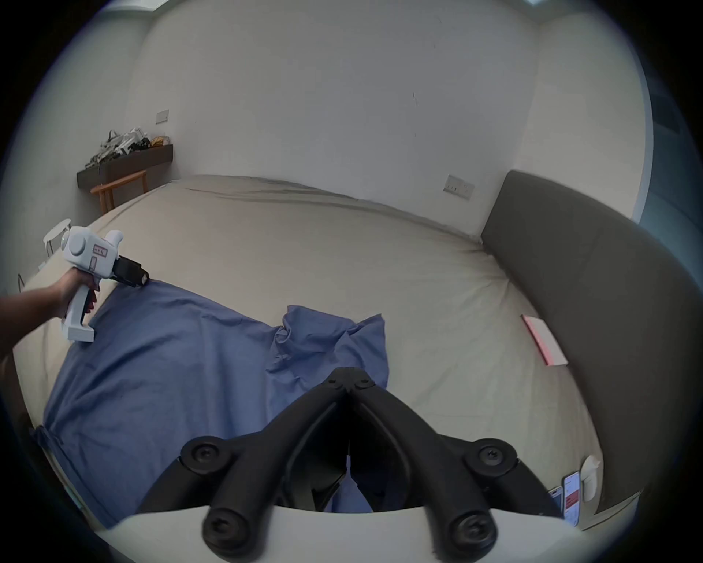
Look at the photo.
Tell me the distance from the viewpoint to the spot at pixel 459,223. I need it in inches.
approximately 44.6 in
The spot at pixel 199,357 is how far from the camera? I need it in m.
approximately 0.249 m
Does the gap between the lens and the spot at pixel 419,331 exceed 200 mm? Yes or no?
yes
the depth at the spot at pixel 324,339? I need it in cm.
approximately 31.3 cm
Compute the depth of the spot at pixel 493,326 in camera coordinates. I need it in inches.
approximately 18.7 in
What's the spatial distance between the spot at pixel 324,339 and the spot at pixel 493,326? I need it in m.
approximately 0.462 m
